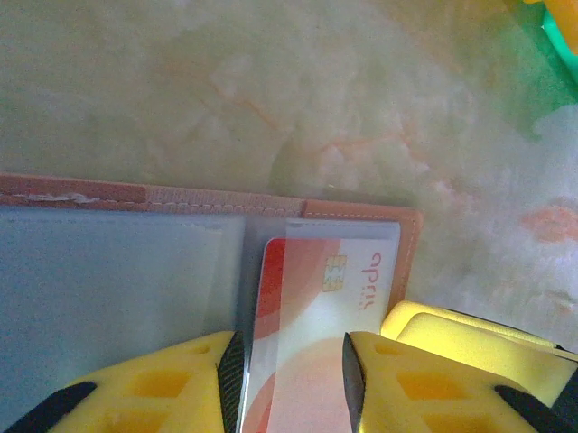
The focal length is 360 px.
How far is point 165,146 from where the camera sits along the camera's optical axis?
82mm

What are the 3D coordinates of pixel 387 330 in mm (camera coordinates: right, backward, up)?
(35, -126, -41)

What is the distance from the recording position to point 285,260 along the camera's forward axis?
0.10 meters

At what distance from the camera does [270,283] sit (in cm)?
9.4

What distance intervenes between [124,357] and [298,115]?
77 mm

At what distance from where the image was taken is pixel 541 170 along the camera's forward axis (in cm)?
21.4

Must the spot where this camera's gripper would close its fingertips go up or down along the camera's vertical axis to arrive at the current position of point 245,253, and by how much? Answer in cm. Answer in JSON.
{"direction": "up", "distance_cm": 2.0}

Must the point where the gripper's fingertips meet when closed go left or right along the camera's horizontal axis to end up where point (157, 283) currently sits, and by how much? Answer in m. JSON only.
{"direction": "left", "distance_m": 0.032}

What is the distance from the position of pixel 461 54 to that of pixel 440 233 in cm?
7.5

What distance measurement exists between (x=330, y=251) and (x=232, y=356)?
0.04 metres

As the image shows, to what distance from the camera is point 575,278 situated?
0.30m

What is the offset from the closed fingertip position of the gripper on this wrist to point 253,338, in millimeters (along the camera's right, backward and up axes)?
(-10, 2, -3)

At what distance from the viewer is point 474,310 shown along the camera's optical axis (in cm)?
19.3

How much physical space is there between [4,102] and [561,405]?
0.14 meters

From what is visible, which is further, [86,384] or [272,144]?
[272,144]

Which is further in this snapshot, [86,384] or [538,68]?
[538,68]

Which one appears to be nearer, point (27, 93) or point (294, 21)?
point (27, 93)

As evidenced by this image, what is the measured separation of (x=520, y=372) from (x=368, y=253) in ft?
0.17

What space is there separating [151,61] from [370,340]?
8.0 centimetres

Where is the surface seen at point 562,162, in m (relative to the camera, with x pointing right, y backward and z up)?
(0.182, -0.233, 0.036)

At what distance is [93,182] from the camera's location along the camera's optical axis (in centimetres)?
7.4

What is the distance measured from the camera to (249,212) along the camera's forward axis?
0.10 metres

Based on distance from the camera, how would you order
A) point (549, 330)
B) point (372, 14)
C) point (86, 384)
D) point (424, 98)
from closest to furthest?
point (86, 384)
point (372, 14)
point (424, 98)
point (549, 330)

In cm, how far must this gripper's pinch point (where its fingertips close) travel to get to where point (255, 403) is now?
2.4

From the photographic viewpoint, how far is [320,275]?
10.4cm

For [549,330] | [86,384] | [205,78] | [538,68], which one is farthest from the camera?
[549,330]

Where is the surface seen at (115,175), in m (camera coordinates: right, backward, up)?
(-0.038, -0.077, 0.009)
